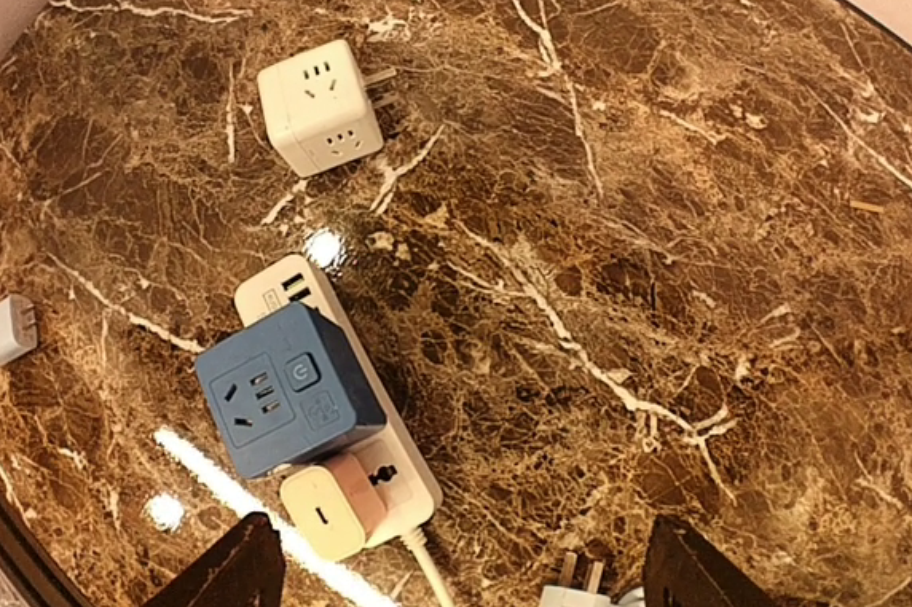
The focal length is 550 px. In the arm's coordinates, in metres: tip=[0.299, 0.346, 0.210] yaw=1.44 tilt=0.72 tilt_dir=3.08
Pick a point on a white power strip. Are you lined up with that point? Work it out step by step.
White power strip: pixel (412, 496)
Going straight down, the gripper lands at: (487, 462)
Offset right in the image ≈ -0.036 m
Offset up in the image ≈ -0.015 m
Image right, in the arm's axes = (cos(yaw), sin(yaw)) = (cos(1.44), sin(1.44)) = (0.130, 0.991)
Image up, in the arm's axes = (-sin(yaw), cos(yaw)) = (-0.991, 0.130)
Move = offset right * image right + offset up * image up = -0.036 * (0.130, 0.991) + (-0.015) * (-0.991, 0.130) = (0.010, -0.038) m
New position = tip + move = (0.299, 0.346) + (0.010, -0.038) = (0.309, 0.308) m
Length of the move = sqrt(0.010^2 + (-0.038)^2) = 0.039 m
Lined up (within 0.02 m)? 0.039 >= 0.02, so no
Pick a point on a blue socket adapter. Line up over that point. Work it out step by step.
Blue socket adapter: pixel (284, 384)
Going straight down, the gripper lands at: (487, 462)
Offset right in the image ≈ -0.079 m
Offset up in the image ≈ 0.036 m
Image right, in the arm's axes = (cos(yaw), sin(yaw)) = (cos(1.44), sin(1.44)) = (0.130, 0.991)
Image up, in the arm's axes = (-sin(yaw), cos(yaw)) = (-0.991, 0.130)
Move = offset right * image right + offset up * image up = -0.079 * (0.130, 0.991) + 0.036 * (-0.991, 0.130) = (-0.046, -0.074) m
New position = tip + move = (0.299, 0.346) + (-0.046, -0.074) = (0.253, 0.272) m
Length of the move = sqrt((-0.046)^2 + (-0.074)^2) = 0.087 m
Lined up before the move (within 0.02 m)? 0.087 >= 0.02, so no
